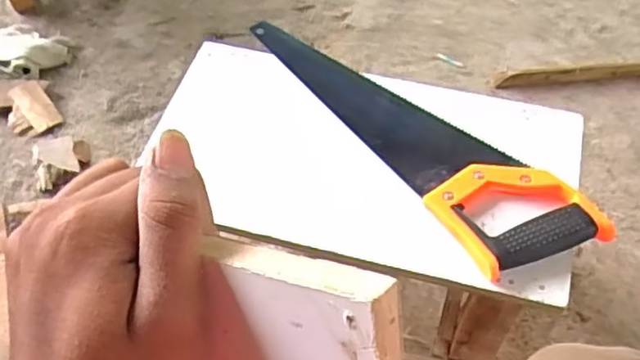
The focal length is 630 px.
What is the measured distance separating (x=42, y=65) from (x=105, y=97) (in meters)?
0.13

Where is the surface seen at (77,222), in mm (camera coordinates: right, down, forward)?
(-78, 14, 204)

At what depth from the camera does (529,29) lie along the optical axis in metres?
1.09

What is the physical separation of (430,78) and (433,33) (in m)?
0.10

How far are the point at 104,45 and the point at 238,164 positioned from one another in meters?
0.63

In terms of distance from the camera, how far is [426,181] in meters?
0.60

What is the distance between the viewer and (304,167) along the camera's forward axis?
62.7 centimetres

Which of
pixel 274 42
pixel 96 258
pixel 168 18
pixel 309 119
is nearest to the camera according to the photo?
pixel 96 258

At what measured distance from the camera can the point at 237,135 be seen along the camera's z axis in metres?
0.65

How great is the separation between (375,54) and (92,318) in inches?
37.00

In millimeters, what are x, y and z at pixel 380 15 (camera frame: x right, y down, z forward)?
(111, -300, 1150)

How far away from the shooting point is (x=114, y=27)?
115.5 centimetres

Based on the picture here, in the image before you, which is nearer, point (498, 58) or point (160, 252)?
point (160, 252)

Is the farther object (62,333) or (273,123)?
(273,123)

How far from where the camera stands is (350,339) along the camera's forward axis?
0.18 meters

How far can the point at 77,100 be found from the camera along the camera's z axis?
3.529 feet

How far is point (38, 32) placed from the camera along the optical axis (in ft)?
3.79

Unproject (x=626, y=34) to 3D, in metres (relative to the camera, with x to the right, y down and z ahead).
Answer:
(0.528, -0.250, 1.091)

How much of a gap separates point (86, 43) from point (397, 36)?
0.55m

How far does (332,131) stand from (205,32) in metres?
0.62

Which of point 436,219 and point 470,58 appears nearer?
point 436,219

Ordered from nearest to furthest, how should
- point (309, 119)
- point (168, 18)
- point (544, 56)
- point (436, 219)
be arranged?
point (436, 219) → point (309, 119) → point (544, 56) → point (168, 18)

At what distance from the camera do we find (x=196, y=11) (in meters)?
1.20
